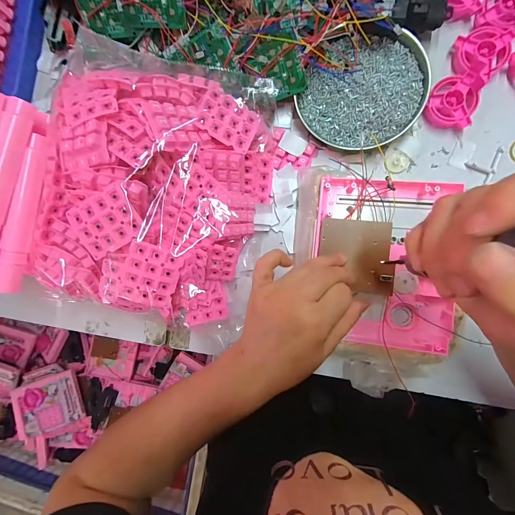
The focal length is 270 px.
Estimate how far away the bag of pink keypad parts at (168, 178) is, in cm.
28.5
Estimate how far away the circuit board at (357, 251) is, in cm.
27.7
